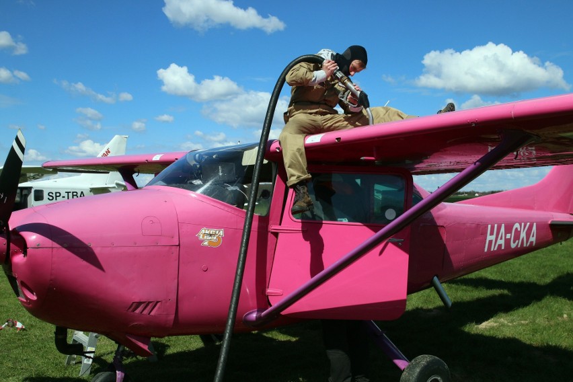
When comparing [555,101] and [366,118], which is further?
[366,118]

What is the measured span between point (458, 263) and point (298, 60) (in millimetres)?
3168

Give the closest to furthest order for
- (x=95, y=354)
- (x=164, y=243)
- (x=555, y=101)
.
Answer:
(x=555, y=101), (x=164, y=243), (x=95, y=354)

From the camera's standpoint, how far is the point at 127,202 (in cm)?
371

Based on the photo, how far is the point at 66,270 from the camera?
331 centimetres

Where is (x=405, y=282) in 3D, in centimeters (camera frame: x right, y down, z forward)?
(100, 76, 413)

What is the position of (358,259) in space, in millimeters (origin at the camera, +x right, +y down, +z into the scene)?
(603, 575, 4105)

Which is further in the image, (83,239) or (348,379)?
(348,379)

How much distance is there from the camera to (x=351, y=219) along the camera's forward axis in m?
4.29

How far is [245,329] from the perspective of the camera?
420 cm

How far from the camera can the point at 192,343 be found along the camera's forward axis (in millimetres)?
6445

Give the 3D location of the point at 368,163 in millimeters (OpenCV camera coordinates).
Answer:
(752, -251, 4535)

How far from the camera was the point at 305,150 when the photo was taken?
409 centimetres

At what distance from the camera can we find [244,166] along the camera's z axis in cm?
425

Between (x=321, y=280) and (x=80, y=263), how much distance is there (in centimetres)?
173

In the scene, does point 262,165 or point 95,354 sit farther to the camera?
point 95,354

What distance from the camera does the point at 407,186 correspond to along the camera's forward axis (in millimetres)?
4551

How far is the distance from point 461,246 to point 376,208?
5.91 ft

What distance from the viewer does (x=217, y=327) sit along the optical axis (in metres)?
4.04

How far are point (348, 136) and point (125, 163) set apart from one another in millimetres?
4334

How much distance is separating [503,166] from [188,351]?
169 inches

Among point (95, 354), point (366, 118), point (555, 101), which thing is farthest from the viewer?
point (95, 354)

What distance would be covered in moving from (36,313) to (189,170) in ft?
5.38
